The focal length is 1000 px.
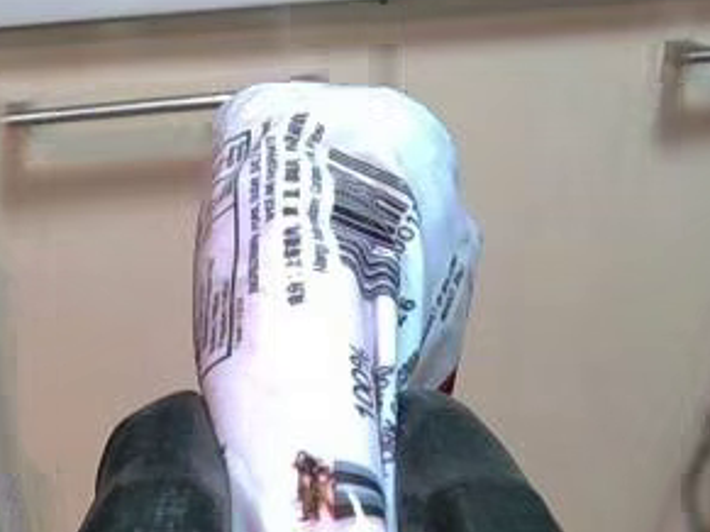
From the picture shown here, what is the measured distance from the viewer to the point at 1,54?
0.578 meters

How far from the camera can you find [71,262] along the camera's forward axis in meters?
0.647

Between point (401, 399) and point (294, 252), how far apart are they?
1.6cm

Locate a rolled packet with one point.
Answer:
[320, 406]

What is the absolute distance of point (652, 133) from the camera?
714mm

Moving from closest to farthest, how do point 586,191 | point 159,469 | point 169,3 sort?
point 159,469 → point 169,3 → point 586,191

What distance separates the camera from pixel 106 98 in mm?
609

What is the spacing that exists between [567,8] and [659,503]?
447mm

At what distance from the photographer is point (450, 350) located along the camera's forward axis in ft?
0.353

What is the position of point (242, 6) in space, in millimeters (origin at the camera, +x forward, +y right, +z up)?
(601, -68, 153)

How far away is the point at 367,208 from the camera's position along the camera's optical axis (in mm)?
98

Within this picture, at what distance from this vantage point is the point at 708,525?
0.904 metres

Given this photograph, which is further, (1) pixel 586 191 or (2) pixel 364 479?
(1) pixel 586 191

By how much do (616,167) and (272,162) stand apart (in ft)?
2.124

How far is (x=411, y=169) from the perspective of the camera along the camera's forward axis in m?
0.105

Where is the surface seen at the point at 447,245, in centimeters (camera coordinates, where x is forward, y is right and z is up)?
(10.6, 0.9, 0.2)

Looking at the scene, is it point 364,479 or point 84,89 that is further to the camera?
point 84,89

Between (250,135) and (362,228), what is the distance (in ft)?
0.059
